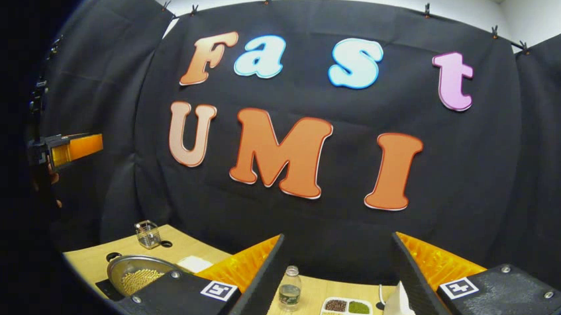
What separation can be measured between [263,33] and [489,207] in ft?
3.985

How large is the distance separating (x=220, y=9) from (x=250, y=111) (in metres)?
0.759

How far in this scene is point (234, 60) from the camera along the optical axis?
2.804ft

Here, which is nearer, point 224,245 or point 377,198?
point 377,198

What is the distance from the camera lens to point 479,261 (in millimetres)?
483

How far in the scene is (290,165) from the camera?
75.3 cm

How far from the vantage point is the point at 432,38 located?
0.571 m

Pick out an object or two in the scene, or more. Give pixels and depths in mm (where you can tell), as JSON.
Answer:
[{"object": "wire holder", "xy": [146, 233]}, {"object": "white box-shaped appliance", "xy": [397, 306], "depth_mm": 367}, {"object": "water bottle", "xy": [290, 289]}, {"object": "black induction cooktop", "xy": [102, 288]}, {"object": "steel pot", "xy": [137, 276]}]

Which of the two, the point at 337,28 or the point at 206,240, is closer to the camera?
the point at 337,28

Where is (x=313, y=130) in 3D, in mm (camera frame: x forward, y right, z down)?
(720, 109, -103)

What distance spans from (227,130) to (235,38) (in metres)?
0.496

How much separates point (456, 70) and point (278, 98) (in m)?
0.676

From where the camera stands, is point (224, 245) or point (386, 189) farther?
point (224, 245)

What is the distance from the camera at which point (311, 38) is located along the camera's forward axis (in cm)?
73.7

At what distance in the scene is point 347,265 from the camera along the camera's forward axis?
694 millimetres

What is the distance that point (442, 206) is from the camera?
0.577 metres

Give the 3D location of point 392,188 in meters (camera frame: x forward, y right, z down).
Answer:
(0.643, 0.364, 0.116)

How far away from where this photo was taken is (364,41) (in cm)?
66.2
